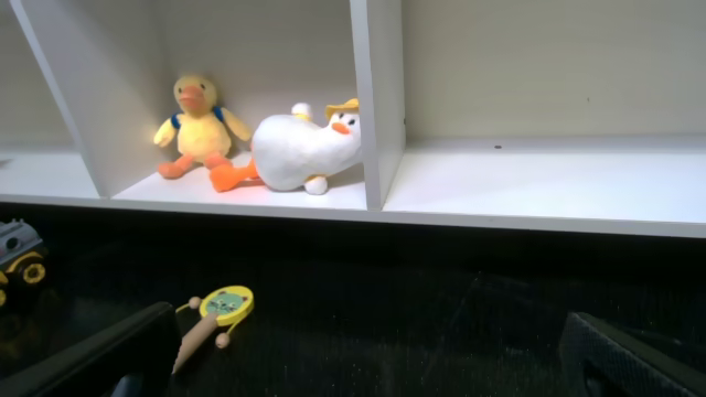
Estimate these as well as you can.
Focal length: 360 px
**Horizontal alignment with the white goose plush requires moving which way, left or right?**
left

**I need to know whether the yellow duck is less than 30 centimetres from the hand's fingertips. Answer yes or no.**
no

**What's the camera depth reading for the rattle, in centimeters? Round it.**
~34 centimetres

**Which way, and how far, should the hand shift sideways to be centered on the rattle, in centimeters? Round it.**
left by 12 centimetres

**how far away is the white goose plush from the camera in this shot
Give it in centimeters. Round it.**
~34 centimetres

